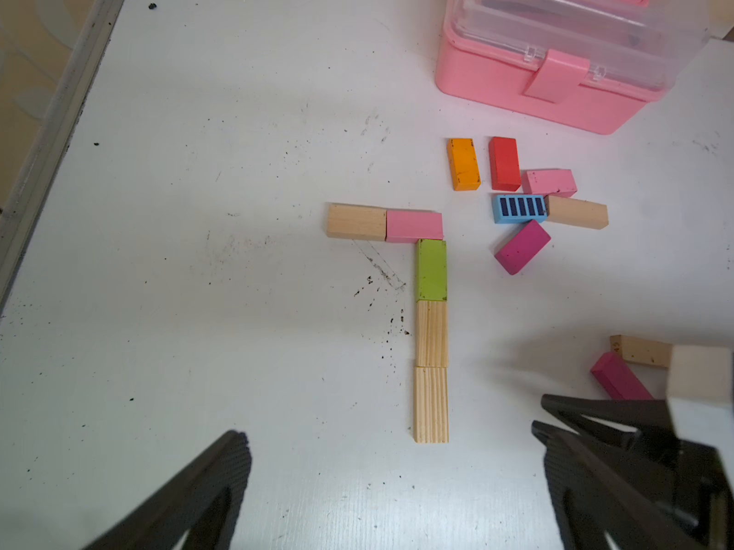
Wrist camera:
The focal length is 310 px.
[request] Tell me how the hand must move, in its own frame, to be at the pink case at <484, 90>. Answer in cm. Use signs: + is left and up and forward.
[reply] -10.3, 10.6, 36.2
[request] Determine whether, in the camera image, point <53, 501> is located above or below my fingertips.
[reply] below
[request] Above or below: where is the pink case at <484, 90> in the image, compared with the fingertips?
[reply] above
